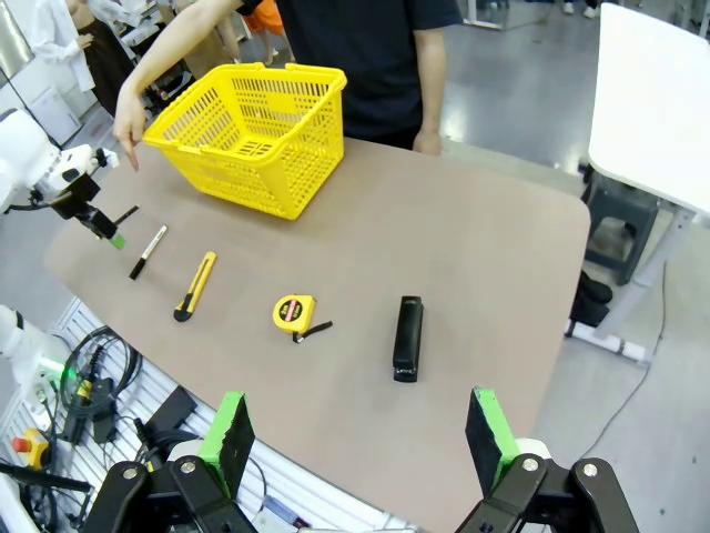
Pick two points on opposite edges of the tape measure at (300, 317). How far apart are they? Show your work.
Real size ≈ 7.0 cm
Edges: (285, 297), (311, 333)
Size in pixels = √((311 - 285)² + (333 - 297)²) = 44 px
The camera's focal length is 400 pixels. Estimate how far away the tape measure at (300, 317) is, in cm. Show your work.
Depth = focal length · real size / size in pixels = 400 · 7.0 / 44 = 63.6 cm
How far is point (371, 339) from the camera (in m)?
0.586
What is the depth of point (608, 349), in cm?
134.3
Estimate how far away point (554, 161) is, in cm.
192.0
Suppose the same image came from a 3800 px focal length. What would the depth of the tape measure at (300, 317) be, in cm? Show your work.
Depth = focal length · real size / size in pixels = 3800 · 7.0 / 44 = 604.5 cm
